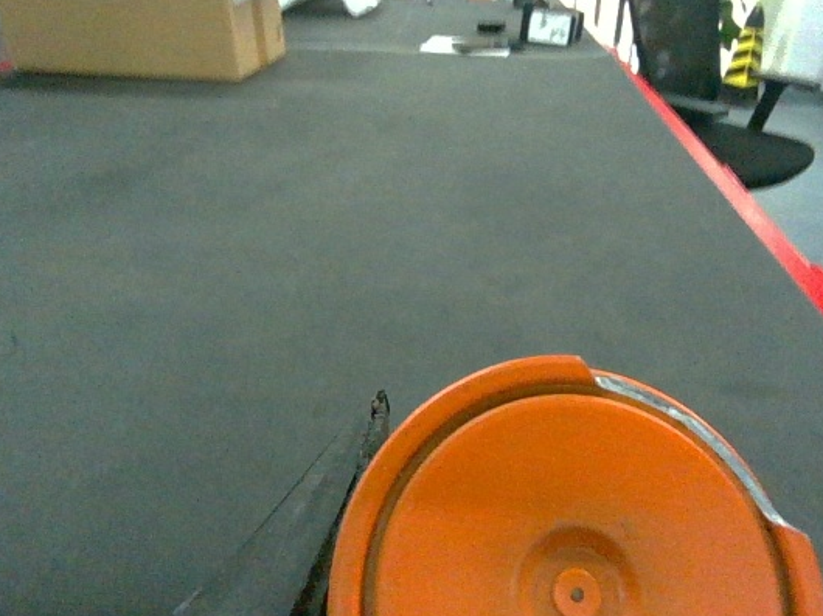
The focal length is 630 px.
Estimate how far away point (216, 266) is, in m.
0.58
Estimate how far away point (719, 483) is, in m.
0.07
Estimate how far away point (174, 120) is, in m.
0.96
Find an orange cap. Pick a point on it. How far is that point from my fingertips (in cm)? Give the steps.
Where the fingertips would meet: at (506, 415), depth: about 10.1 cm
Orange cap: at (573, 511), depth: about 6.5 cm
Ahead = object depth - fingertip depth = 6.5 - 10.1 = -3.6 cm
Right of the fingertips: about 0.4 cm
Down from the fingertips: about 0.2 cm
Straight-line distance = sqrt(ahead^2 + right^2 + down^2) = sqrt((-3.6)^2 + 0.4^2 + 0.2^2) = 3.6 cm
